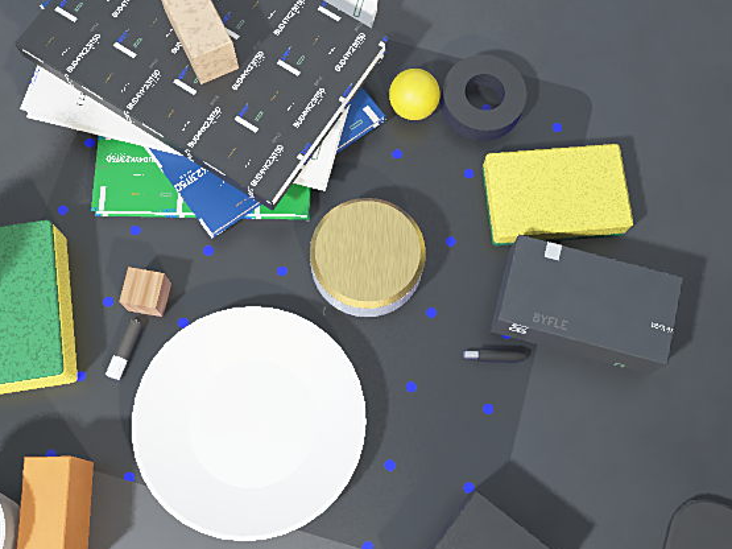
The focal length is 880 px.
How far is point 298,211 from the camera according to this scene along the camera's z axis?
0.674m

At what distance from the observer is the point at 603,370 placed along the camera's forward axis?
2.153 ft

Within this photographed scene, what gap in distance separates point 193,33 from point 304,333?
0.226 meters

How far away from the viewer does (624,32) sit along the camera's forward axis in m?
0.738

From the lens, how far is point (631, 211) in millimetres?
667

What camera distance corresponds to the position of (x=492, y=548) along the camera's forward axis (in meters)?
0.578

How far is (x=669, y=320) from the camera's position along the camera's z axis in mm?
625

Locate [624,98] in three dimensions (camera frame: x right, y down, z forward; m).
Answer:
(0.212, -0.144, 0.720)

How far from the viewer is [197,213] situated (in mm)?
663

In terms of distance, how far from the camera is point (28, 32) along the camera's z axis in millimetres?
666

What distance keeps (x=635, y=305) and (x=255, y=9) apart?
0.359 meters

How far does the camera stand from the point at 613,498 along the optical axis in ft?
2.067

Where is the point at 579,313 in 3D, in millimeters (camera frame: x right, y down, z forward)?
(152, 28, 626)

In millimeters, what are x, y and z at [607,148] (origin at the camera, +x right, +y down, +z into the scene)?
(187, -97, 680)
